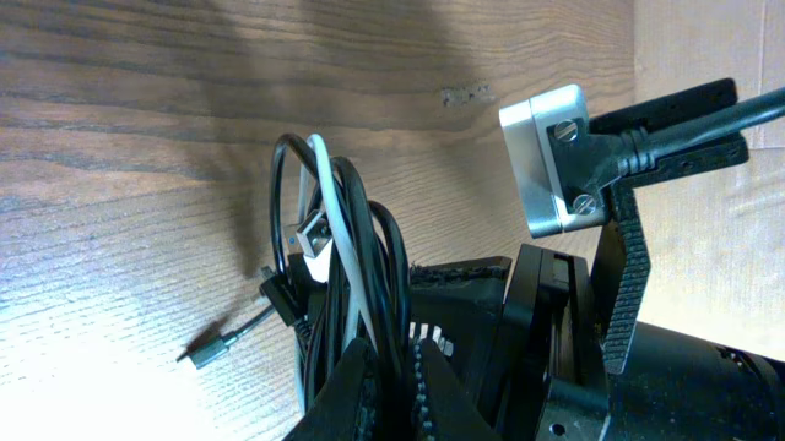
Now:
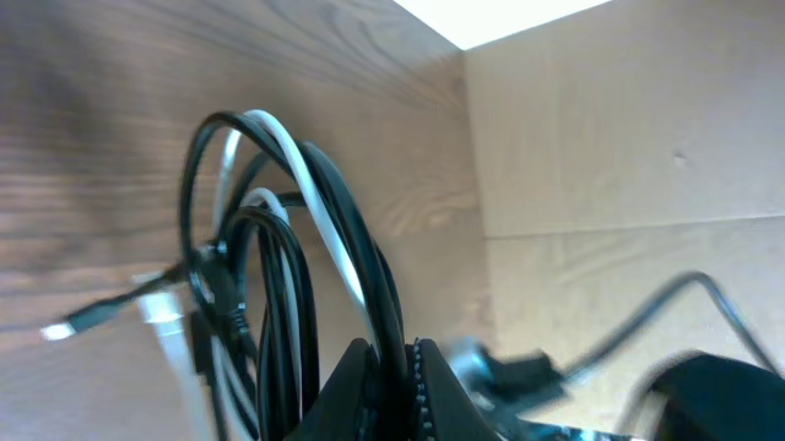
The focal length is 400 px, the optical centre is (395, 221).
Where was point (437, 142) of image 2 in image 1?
[592, 27]
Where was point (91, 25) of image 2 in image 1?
out of view
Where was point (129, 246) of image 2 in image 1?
[256, 101]
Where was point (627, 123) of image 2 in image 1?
out of view
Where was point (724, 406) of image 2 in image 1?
moved
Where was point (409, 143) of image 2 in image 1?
[559, 24]
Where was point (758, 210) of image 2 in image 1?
out of view
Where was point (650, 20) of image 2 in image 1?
out of view
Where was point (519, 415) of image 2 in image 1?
moved
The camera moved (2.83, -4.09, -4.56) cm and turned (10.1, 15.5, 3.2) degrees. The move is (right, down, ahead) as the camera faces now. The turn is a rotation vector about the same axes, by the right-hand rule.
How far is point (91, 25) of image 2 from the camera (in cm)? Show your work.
Match in image 1: out of view, so can't triangulate
Depth: about 24.6 cm
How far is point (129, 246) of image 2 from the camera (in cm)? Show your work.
Match in image 1: (256, 101)
Lens distortion: small
Corrected for the turn = (256, 101) rotated by (-10.1, -15.5, -3.2) degrees = (121, 175)
Parallax in y = 175 - 246 = -71 px
Pixels from centre = 175 - 221 = -46 px
Depth = (focal length * move down - pixels from centre * move ahead) / parallax = (400 * (-4.09) - (-46) * (-4.56)) / (-71) = (-1636 - 209.76) / (-71) = -1845.76 / (-71) = 26.0 cm
